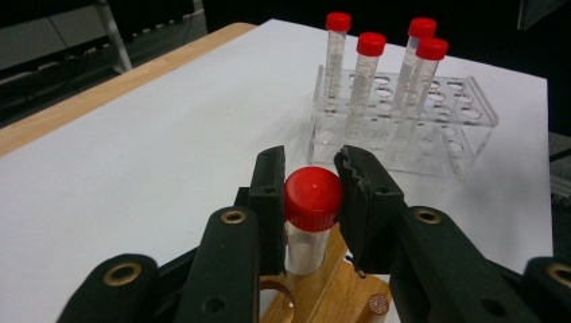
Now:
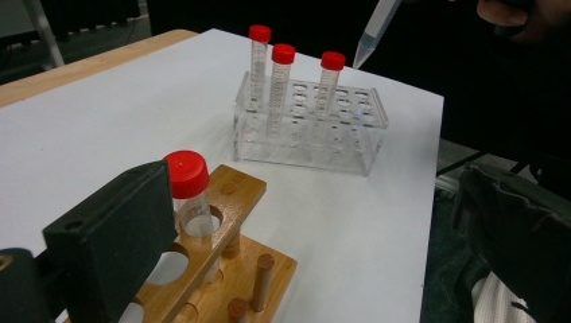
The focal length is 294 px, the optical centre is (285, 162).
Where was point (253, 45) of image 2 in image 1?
[330, 35]
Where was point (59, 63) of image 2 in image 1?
[128, 65]
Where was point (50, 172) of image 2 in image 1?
[130, 179]
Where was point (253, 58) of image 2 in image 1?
[330, 50]
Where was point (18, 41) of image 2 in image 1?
[92, 45]
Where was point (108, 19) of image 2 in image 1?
[166, 18]
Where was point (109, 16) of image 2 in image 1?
[167, 15]
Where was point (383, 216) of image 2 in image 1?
[488, 230]
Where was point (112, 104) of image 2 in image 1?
[181, 105]
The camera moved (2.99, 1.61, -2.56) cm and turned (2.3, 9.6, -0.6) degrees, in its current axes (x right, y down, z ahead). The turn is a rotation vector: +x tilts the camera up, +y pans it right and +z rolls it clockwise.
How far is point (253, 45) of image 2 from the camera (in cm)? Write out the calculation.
Match in image 1: (330, 35)
Lens distortion: small
With the camera's turn undone = (330, 35) rotated by (-2.3, -9.6, 0.6) degrees = (281, 50)
Disparity in x = 281 - 253 = 28 px
Pixels from centre = 281 - 285 = -4 px
Depth = (focal length * move right - pixels from centre * move ahead) / disparity = (294 * 2.99 - (-4) * (-2.56)) / 28 = (879.06 - 10.24) / 28 = 868.82 / 28 = 31.0 cm
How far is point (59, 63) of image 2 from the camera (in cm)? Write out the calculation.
Match in image 1: (128, 65)
Lens distortion: small
With the camera's turn undone = (128, 65) rotated by (-2.3, -9.6, 0.6) degrees = (62, 66)
Disparity in x = 62 - 59 = 3 px, too small to triangulate
Depth ≈ 154.9 cm
